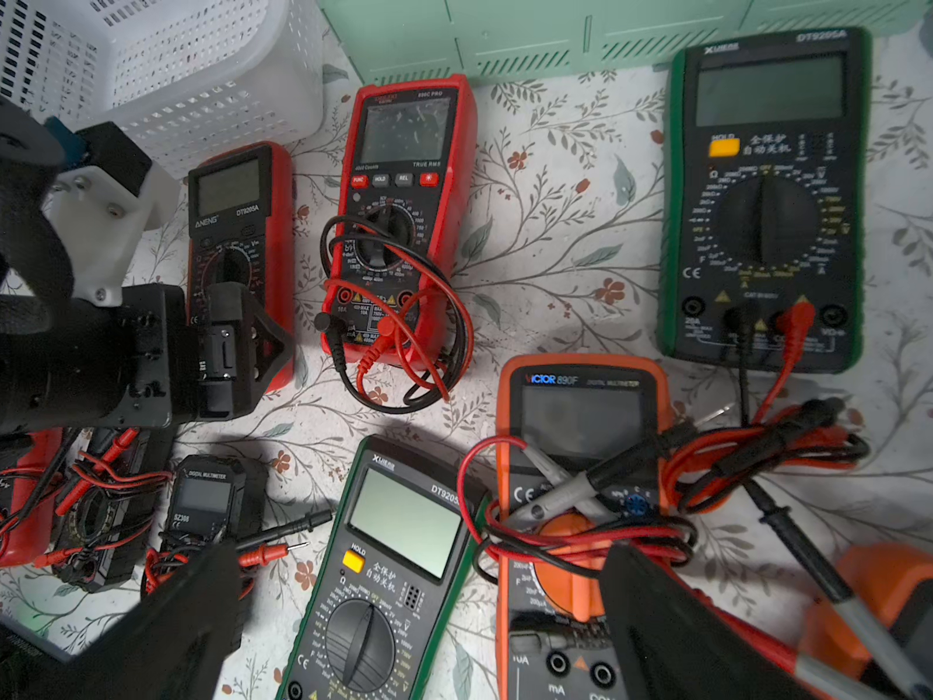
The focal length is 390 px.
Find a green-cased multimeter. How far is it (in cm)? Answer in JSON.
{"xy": [395, 575], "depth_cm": 23.2}
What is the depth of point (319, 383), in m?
0.30
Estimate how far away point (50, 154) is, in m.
0.13
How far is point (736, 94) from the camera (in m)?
0.22
